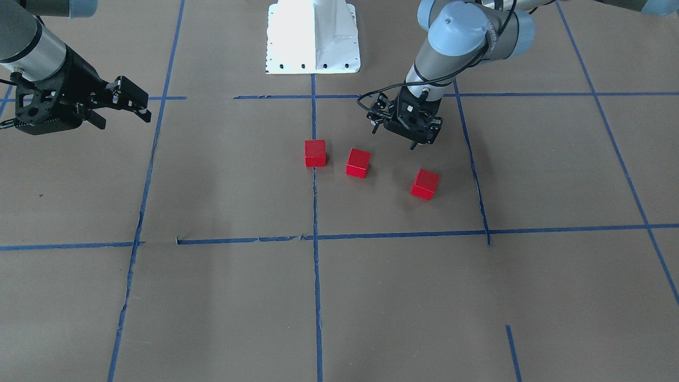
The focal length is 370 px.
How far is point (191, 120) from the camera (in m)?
0.951
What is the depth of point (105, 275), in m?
0.782
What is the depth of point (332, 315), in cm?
76.7
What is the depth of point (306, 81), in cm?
101.5
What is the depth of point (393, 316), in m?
0.775
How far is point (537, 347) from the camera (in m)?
0.756
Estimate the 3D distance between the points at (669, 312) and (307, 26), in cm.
107.2
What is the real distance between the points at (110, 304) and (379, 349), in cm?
56.3
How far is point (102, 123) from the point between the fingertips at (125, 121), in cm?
4.3
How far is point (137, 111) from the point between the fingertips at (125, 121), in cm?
6.8
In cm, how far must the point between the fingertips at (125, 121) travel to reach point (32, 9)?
20.2
